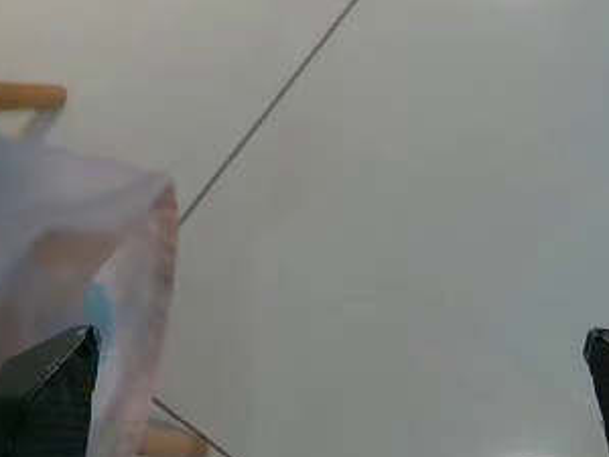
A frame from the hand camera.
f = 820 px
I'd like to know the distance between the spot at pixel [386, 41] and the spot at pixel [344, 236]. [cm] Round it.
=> 20 centimeters
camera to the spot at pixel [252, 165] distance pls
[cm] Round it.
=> 80 centimeters
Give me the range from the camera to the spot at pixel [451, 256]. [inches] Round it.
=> 31 inches
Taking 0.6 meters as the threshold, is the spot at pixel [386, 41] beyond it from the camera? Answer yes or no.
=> yes
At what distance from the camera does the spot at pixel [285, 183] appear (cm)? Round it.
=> 80 centimeters
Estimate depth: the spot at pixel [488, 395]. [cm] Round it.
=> 77 centimeters
